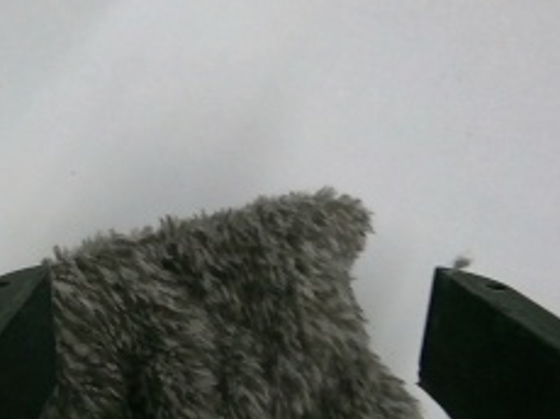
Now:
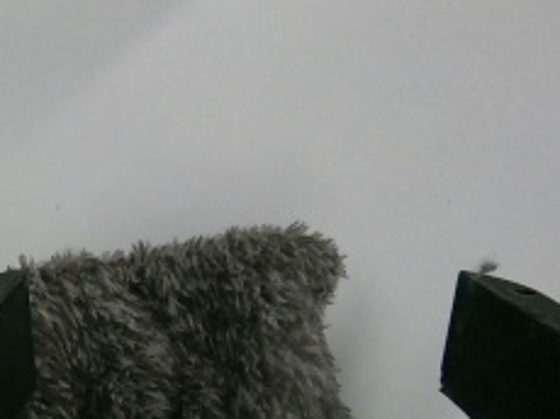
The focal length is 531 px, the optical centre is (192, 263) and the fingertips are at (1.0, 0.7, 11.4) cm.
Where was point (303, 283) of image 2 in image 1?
[335, 250]
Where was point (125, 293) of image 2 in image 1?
[160, 272]
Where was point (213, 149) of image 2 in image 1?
[224, 98]
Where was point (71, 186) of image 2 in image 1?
[84, 149]
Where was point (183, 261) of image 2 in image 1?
[215, 236]
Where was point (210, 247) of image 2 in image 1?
[240, 220]
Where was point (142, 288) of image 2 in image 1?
[175, 264]
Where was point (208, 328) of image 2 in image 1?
[243, 298]
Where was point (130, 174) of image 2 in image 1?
[142, 131]
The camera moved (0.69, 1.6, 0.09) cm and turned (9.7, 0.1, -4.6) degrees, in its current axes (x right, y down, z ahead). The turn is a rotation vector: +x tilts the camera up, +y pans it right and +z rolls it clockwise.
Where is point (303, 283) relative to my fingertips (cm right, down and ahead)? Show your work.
Same point in image 1: (335, 250)
Lens distortion: small
Corrected for the turn = (335, 250) rotated by (-9.7, -0.1, 4.6) degrees = (333, 352)
Parallax in y = 352 - 283 = 69 px
Pixels from centre = 352 - 263 = 89 px
Depth = (focal length · move down - pixels from centre · move ahead) / parallax = (531 · 1.6 - 89 · 0.09) / 69 = (849.6 - 8.01) / 69 = 841.59 / 69 = 12.2 cm
Right of the camera = (x - centre x) · depth / focal length = (303 - 192) · 12.2 / 531 = 2.6 cm
Down from the camera = (y - centre y) · depth / focal length = (283 - 263) · 12.2 / 531 = 0.5 cm
From the fingertips = (right, down, depth) - fingertips = (2.6, 0.5, 12.2) - (1.0, 0.7, 11.4) = (1.6, -0.2, 0.8) cm
Between the fingers? maybe
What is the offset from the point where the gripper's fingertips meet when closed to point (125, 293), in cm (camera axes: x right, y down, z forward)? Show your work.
Same point in image 1: (160, 272)
Lens distortion: small
Corrected for the turn = (160, 272) rotated by (-9.7, -0.1, 4.6) degrees = (154, 360)
Parallax in y = 360 - 293 = 67 px
Pixels from centre = 360 - 263 = 97 px
Depth = (focal length · move down - pixels from centre · move ahead) / parallax = (531 · 1.6 - 97 · 0.09) / 67 = (849.6 - 8.73) / 67 = 840.87 / 67 = 12.6 cm
Right of the camera = (x - centre x) · depth / focal length = (125 - 192) · 12.6 / 531 = -1.6 cm
Down from the camera = (y - centre y) · depth / focal length = (293 - 263) · 12.6 / 531 = 0.7 cm
From the fingertips = (right, down, depth) - fingertips = (-1.6, 0.7, 12.6) - (1.0, 0.7, 11.4) = (-2.6, 0.0, 1.2) cm
Between the fingers? maybe
